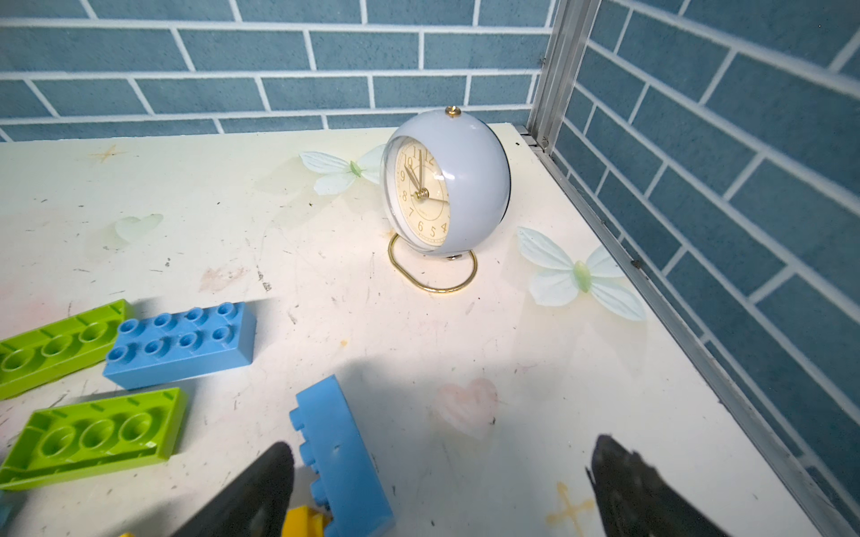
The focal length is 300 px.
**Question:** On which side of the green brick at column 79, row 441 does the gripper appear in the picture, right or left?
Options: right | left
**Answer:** right

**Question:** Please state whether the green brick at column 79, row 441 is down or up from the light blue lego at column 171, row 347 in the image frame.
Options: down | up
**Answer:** down

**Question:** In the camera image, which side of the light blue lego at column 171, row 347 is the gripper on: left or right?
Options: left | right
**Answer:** right

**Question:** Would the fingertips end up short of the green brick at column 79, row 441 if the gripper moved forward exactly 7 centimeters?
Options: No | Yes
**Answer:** No

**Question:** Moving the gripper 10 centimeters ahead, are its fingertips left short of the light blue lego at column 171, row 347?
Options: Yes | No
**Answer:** No

